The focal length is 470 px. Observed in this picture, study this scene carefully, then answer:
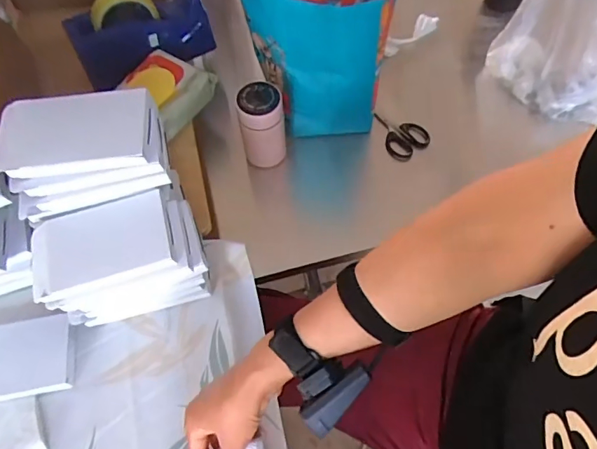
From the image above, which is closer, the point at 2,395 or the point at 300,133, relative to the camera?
the point at 2,395

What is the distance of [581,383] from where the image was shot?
0.241 metres

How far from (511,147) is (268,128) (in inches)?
15.91

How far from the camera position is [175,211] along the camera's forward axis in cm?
53.2

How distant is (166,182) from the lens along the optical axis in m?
0.520

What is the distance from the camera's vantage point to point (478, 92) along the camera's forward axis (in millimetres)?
823

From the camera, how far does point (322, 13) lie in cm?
56.9

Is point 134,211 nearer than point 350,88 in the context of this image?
Yes

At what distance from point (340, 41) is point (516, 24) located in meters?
0.352

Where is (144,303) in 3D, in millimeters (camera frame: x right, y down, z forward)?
(-185, 95, 569)

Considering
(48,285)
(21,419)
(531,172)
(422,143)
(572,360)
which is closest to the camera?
(572,360)

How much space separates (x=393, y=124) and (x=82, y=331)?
547 millimetres

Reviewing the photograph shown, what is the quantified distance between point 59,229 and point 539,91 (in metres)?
0.740

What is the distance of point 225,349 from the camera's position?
0.568 meters

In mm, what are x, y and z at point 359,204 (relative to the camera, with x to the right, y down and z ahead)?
(105, -34, 818)

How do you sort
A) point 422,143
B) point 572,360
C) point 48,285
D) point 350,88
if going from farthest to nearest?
point 422,143 > point 350,88 > point 48,285 > point 572,360

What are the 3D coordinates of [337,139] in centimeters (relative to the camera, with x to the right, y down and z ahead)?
(6.2, -13.6, 76.1)

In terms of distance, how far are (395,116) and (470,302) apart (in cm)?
46.1

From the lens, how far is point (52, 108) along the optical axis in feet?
1.689

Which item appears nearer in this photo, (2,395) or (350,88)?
(2,395)

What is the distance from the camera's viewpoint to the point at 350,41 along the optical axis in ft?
1.968

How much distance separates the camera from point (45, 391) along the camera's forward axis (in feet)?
1.780

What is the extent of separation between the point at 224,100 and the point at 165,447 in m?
0.598
